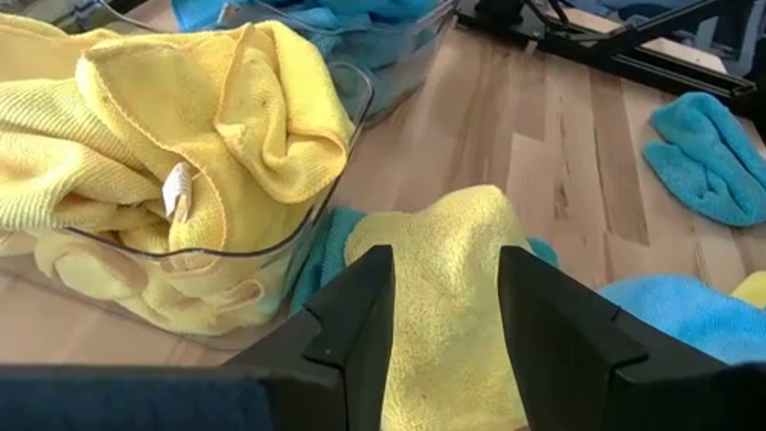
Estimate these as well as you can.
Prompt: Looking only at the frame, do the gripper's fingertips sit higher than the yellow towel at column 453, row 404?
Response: yes

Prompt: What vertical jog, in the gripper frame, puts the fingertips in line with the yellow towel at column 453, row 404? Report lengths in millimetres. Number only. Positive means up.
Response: -132

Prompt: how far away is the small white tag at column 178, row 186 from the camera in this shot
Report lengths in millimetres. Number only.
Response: 203

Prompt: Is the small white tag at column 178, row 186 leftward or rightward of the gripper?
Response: left

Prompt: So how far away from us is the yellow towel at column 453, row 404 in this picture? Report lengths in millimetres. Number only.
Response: 247

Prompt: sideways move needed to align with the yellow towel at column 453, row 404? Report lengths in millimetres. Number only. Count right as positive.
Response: 12

